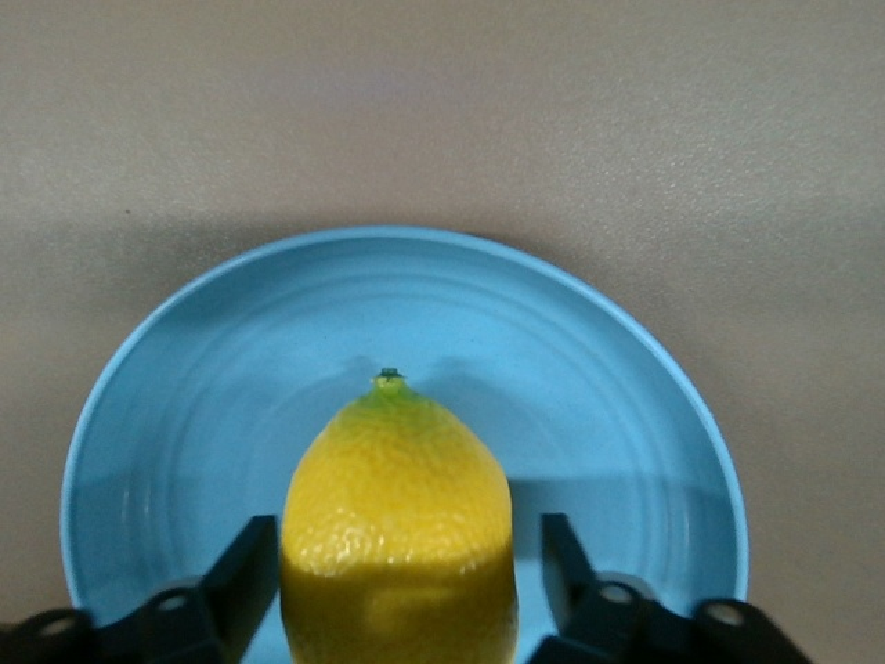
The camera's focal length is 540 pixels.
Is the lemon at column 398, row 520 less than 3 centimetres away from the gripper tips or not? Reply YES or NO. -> NO
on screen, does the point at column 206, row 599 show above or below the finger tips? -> Below.
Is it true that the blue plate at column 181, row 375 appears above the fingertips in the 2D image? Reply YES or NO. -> YES.
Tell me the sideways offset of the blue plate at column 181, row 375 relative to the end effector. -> 2.7 inches left.
